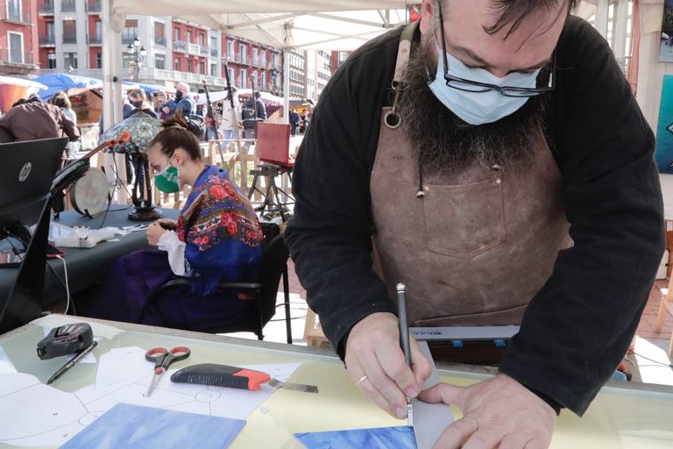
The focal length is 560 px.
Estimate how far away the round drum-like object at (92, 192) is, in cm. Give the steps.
Edges: (90, 166), (90, 218)
Physical span parallel to the image plane ≈ 28.4 cm
Apparent span = 218 − 166 = 52 px
Depth = focal length × physical span ÷ apparent span = 560 × 28.4 ÷ 52 = 305.8 cm
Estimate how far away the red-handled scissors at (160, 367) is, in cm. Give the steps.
Edges: (190, 350), (145, 395)
Physical span parallel to the image plane ≈ 14.5 cm
Apparent span = √((190 − 145)² + (395 − 350)²) = 64 px
Depth = focal length × physical span ÷ apparent span = 560 × 14.5 ÷ 64 = 126.9 cm
